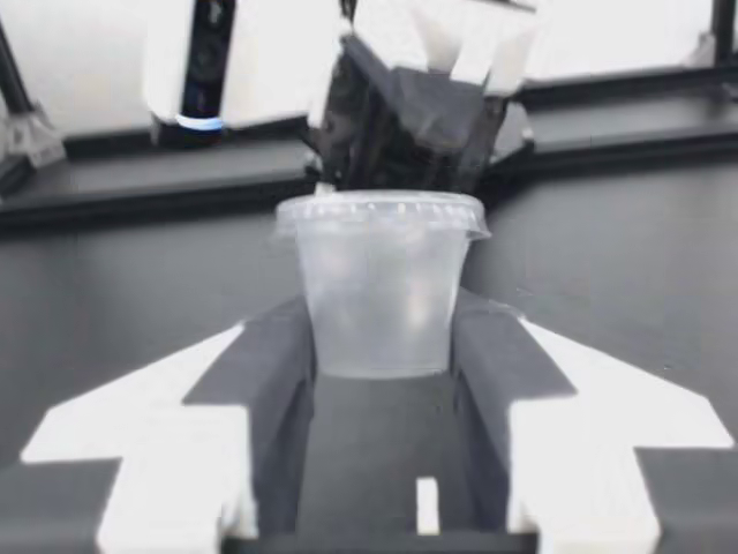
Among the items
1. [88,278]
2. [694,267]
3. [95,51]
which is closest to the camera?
[694,267]

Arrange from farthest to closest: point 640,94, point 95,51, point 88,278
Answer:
point 95,51 > point 640,94 > point 88,278

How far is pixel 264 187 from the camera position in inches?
25.32

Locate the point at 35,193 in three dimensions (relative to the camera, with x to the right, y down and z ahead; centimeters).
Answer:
(-35.6, -8.0, 73.3)

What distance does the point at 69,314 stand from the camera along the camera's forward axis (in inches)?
20.67

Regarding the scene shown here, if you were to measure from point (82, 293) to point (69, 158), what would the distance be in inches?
12.41

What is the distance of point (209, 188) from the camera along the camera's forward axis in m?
0.647

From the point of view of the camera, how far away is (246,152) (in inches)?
29.31

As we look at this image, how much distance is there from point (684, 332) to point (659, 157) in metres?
0.239

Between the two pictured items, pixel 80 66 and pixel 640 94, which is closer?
pixel 640 94

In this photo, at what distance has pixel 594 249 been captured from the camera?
503 mm

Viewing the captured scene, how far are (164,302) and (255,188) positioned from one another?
16.1 centimetres

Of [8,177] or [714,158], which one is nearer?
[714,158]

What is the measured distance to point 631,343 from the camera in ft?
1.360

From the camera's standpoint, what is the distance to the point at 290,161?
2.339 feet

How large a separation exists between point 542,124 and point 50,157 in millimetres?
527

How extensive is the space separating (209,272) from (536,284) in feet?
0.791

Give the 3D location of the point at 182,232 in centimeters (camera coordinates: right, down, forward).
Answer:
(-17.4, -3.4, 61.1)

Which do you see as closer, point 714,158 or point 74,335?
point 74,335

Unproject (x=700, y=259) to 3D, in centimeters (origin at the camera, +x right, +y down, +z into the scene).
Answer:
(20.0, -0.9, 47.6)

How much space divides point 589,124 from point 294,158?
0.282m

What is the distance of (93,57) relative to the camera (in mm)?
867

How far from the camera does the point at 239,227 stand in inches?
23.86
